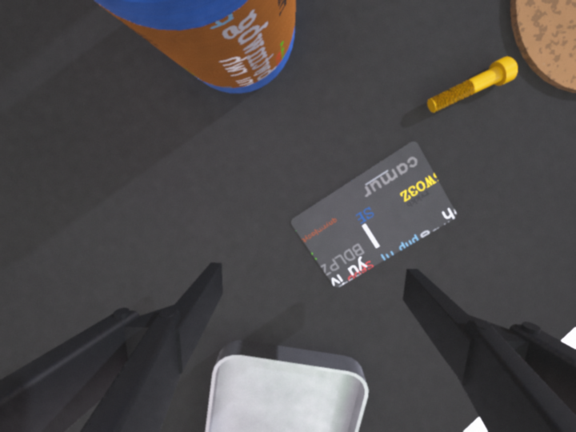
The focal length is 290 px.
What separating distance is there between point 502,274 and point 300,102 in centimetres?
16.4

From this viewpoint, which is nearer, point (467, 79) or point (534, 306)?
point (467, 79)

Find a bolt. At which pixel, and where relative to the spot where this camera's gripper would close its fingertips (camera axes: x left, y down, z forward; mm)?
(463, 90), offset (-78, -98, 5)

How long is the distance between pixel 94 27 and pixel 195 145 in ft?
0.257

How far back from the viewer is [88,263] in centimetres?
18.3

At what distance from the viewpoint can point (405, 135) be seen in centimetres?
16.3

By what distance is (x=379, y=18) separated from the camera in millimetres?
150

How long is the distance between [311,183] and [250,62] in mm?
76

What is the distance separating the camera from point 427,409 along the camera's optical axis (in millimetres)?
205

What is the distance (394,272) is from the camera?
0.597ft

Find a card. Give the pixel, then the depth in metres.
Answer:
(374,215), 0.173 metres

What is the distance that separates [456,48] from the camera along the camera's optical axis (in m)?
0.152

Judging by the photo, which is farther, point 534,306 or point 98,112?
point 534,306

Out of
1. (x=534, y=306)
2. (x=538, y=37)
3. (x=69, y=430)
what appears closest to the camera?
(x=538, y=37)

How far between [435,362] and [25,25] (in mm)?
318

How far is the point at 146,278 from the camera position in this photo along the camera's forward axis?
0.185 meters

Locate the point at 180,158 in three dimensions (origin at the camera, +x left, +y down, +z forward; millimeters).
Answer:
(63, -34, 167)

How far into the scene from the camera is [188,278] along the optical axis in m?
0.185

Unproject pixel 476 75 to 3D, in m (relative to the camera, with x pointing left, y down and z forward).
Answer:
(-0.102, -0.076, 0.155)
